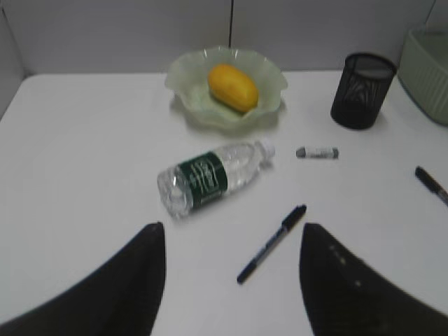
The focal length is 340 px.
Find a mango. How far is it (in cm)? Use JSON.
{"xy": [231, 85], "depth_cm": 59.3}
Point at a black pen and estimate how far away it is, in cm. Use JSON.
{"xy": [288, 223], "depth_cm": 44.7}
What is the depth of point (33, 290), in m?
0.380
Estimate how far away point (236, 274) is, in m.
0.403
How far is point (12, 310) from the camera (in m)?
0.363
